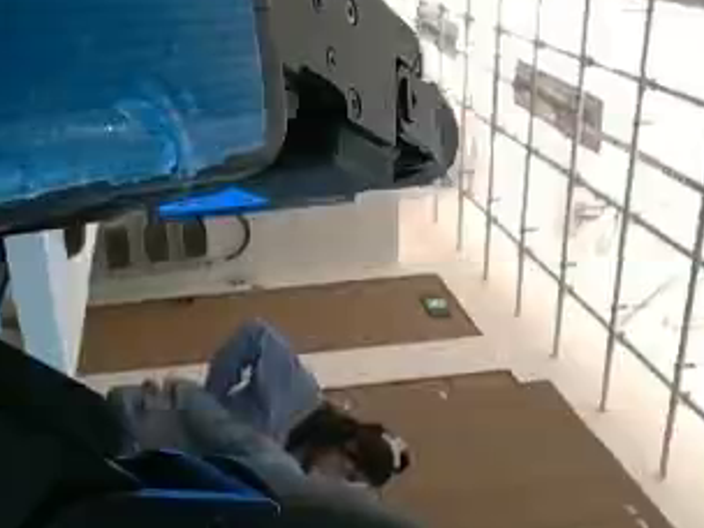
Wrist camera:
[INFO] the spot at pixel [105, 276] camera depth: 16.9 ft.
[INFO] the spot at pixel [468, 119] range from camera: 17.6 ft.
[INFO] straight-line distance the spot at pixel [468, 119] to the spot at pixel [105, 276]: 7.5 ft.
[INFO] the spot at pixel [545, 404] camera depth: 12.4 ft.
